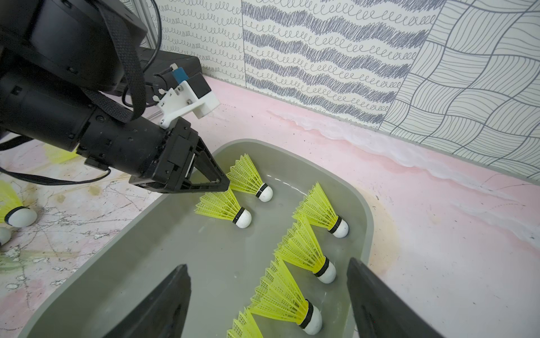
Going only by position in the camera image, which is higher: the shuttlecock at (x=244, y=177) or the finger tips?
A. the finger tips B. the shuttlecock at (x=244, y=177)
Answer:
B.
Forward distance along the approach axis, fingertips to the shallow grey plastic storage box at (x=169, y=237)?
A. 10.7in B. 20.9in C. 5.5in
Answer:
C.
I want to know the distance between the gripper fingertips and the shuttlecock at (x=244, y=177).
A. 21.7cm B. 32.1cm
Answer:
A.
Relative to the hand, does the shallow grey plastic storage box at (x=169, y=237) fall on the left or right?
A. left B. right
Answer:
A.
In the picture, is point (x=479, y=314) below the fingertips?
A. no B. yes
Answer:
B.
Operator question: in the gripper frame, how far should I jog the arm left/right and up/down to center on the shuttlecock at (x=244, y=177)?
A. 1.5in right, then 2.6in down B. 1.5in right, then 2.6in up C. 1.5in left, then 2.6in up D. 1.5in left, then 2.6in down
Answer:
D.
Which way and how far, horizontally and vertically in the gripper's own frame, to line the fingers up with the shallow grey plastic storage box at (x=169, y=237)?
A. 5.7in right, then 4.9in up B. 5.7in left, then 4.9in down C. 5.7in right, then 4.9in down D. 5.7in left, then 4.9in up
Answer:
B.
